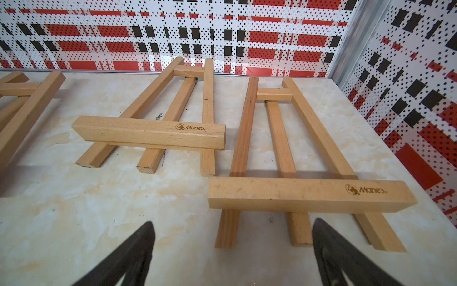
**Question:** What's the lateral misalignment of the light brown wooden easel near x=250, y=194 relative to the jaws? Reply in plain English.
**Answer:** I'd say 0.018 m right.

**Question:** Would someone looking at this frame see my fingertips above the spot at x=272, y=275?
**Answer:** Yes.

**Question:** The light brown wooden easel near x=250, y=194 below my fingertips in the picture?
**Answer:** No.

